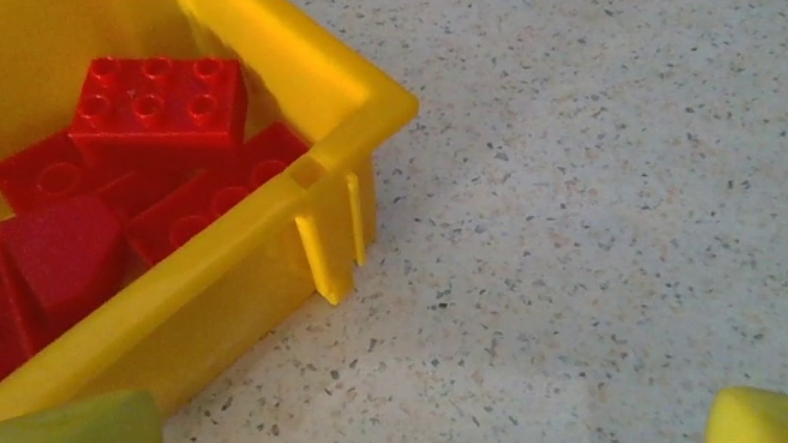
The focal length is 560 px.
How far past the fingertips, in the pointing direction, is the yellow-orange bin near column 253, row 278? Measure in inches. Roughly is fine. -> Around 2 in.
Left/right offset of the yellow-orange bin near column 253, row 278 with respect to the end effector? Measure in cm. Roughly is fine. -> Left 5 cm.
